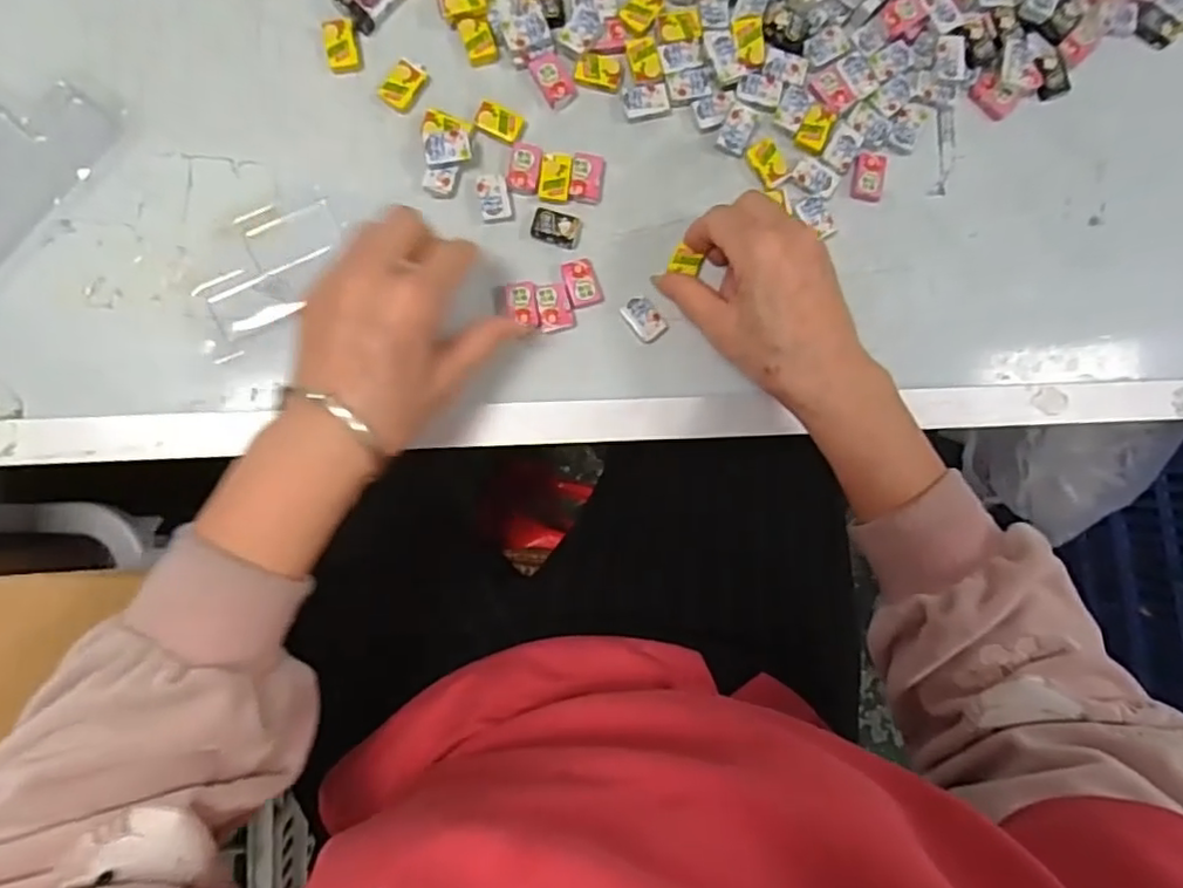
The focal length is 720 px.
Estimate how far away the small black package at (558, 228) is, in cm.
41.3
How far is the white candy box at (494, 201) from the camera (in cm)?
41.0
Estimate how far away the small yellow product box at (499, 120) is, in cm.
41.1
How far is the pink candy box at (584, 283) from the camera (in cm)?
41.4
